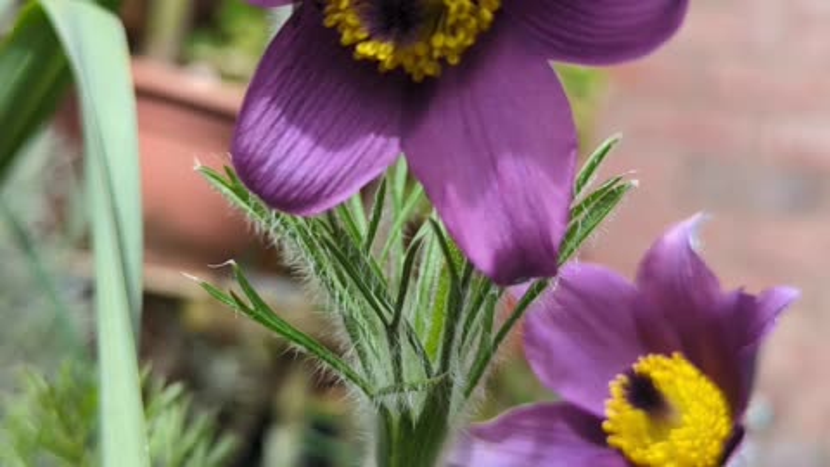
I want to know how far the purple petal @ (x=497, y=156) is from the spot at (x=460, y=144). In centimeters, please.
Answer: 0.5 centimetres.
Next: the green leaf @ (x=282, y=326) or the spot at (x=671, y=400), which is closer to the camera?
Answer: The green leaf @ (x=282, y=326).
Depth of the purple petal @ (x=497, y=156) from the viewer, in centimeters?
Answer: 24.7 centimetres.
Let me know the depth of the spot at (x=415, y=108). In centimeters, please.
Answer: 25.5 centimetres.
i need the depth for the spot at (x=471, y=282)
In centimeters, please.
Answer: 25.2 centimetres.
Along the viewing direction, how far away is the spot at (x=460, y=144), in centimeters?
Answer: 24.9 centimetres.
How far apart, point to point, are the green leaf @ (x=282, y=326) and the spot at (x=415, y=108), in centimeters?
Answer: 3.1 centimetres.
